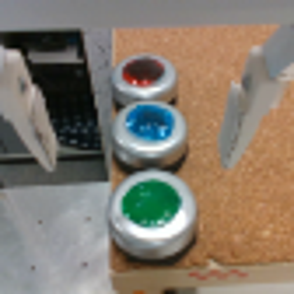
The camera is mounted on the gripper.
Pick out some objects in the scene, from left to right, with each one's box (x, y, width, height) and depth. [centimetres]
1. silver round push button: [108, 172, 88, 87]; 26.4 cm
2. silver round push button: [112, 52, 66, 53]; 36.5 cm
3. silver round push button: [112, 102, 77, 66]; 31.4 cm

